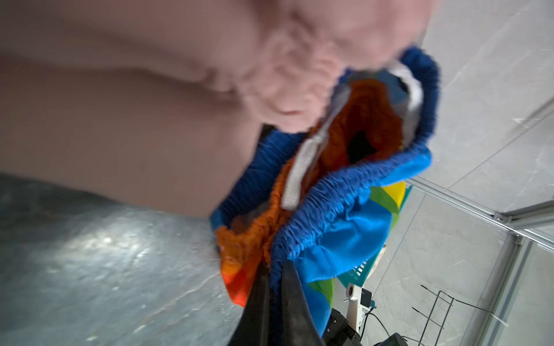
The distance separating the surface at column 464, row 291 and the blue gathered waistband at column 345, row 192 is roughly 91.3 centimetres.
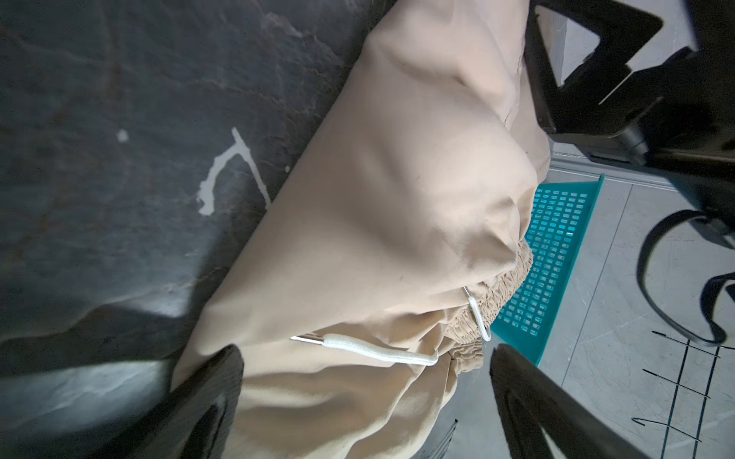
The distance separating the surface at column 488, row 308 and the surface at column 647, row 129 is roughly 15.2 centimetres.
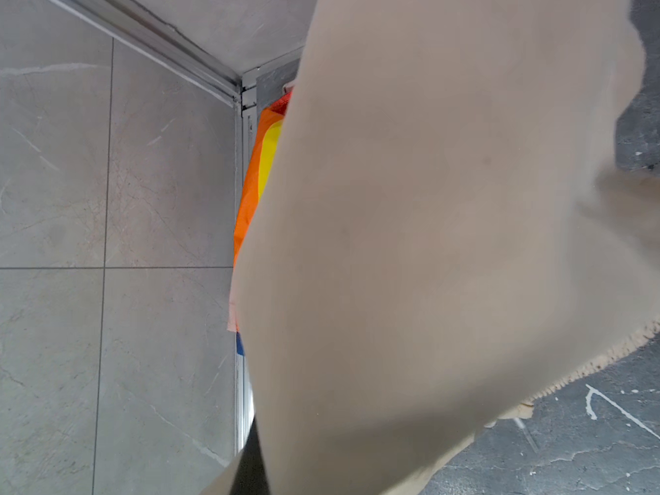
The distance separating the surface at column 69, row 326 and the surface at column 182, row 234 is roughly 17.3 centimetres.
